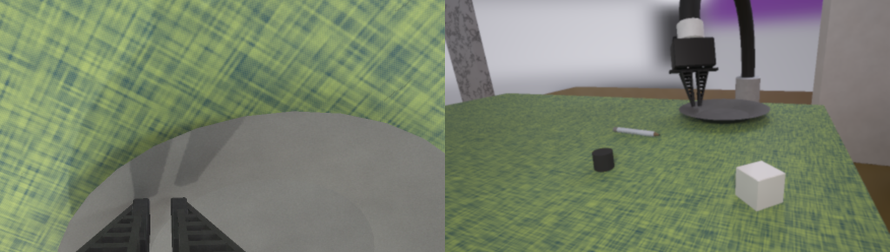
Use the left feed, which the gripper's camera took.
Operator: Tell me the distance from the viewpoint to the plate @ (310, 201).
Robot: It's 19.1 cm away.
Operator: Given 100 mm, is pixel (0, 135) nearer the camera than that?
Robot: No
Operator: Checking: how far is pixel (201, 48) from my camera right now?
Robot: About 15.2 cm.
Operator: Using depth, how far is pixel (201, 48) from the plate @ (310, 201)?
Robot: ~8.4 cm
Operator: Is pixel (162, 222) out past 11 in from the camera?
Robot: No
